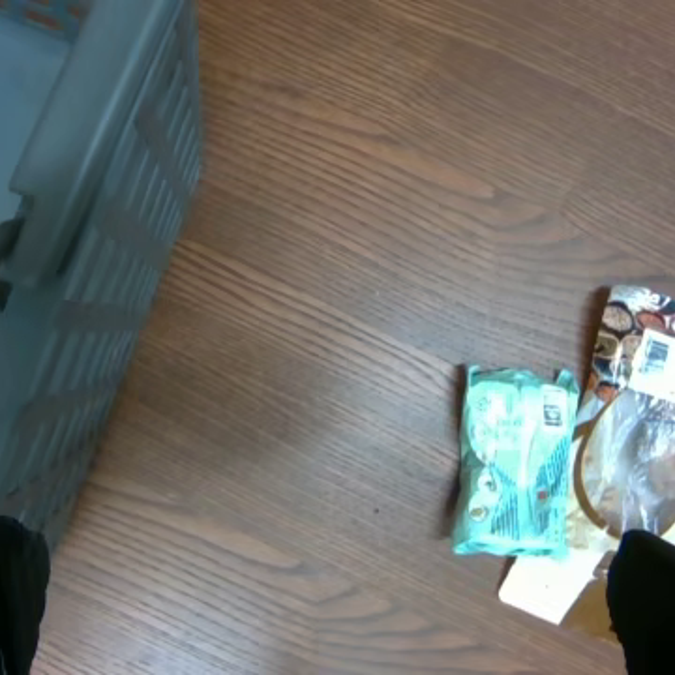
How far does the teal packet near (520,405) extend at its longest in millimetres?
about 117 mm
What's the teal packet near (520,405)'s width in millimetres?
about 70 mm
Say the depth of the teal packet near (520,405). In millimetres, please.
about 389 mm
